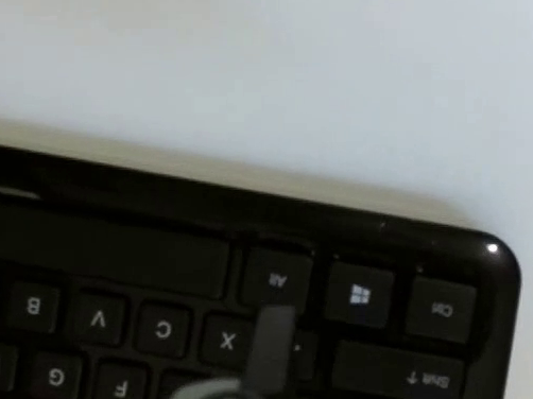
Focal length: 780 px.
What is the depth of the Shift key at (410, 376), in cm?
23.0
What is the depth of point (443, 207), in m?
0.236
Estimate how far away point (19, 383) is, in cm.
22.8
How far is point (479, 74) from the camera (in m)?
0.232
